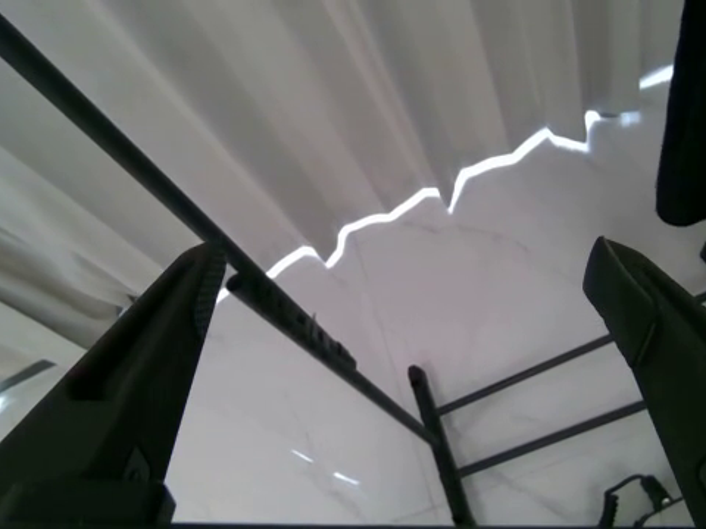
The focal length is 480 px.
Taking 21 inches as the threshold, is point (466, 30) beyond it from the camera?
Yes.

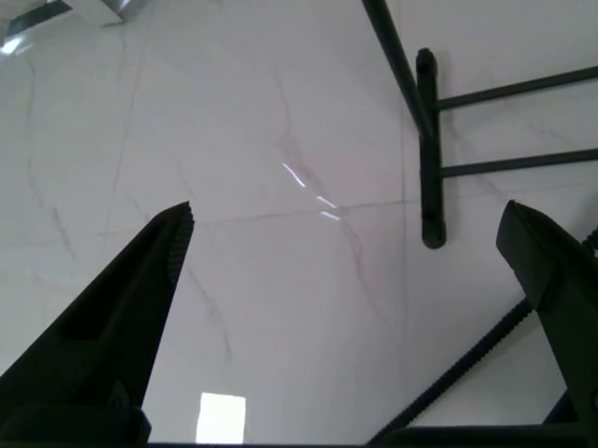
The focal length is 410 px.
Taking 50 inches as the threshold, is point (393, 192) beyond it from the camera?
No.

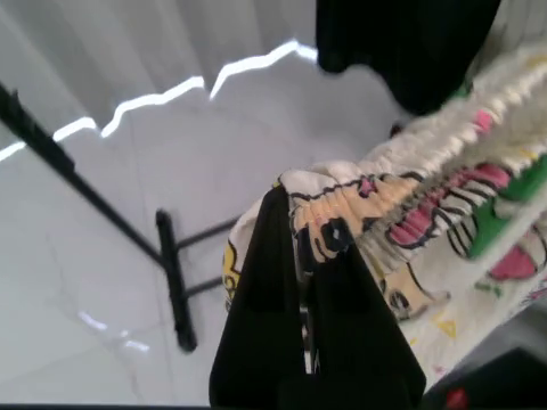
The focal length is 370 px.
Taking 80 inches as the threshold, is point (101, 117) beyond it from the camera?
No.

